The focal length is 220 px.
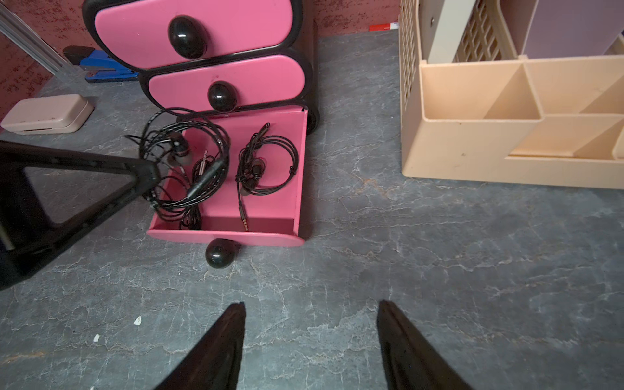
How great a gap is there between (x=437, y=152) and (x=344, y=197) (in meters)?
0.11

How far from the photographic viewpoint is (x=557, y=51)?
187 millimetres

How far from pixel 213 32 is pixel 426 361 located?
9.90 inches

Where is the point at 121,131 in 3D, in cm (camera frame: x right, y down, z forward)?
(-33.8, -10.0, 39.7)

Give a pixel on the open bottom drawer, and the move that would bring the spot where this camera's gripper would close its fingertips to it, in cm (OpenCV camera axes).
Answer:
(229,235), offset (-7.8, -0.9, 12.4)

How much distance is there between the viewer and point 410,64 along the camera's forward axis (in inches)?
10.39

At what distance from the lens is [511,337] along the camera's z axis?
0.603 feet

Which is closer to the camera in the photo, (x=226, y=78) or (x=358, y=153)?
(x=226, y=78)

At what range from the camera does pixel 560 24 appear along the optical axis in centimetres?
17.2

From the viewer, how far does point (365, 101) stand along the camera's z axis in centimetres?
32.8

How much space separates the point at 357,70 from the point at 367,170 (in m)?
0.18

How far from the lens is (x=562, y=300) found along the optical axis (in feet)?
0.62

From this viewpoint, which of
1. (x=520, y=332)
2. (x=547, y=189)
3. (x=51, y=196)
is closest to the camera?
(x=520, y=332)

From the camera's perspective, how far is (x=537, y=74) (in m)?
0.19

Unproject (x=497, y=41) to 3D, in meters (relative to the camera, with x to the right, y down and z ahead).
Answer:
(0.198, -0.144, 0.227)

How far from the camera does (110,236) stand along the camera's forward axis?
298 millimetres

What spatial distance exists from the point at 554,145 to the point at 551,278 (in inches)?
4.68

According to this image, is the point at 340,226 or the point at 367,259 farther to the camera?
the point at 340,226
